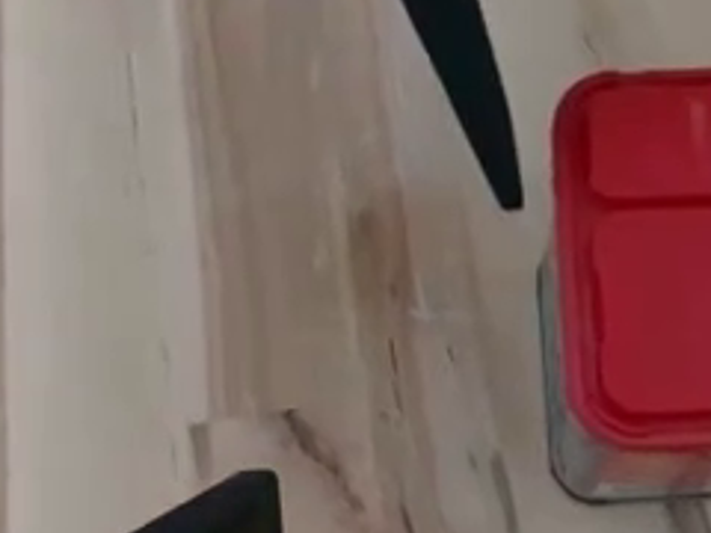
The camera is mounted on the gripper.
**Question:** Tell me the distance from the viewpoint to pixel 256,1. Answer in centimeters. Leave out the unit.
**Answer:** 27.8

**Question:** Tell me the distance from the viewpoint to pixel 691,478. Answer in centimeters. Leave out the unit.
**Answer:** 17.7

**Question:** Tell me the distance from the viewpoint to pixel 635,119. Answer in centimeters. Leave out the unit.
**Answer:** 16.0

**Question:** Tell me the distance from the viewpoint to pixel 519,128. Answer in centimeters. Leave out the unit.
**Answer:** 25.4

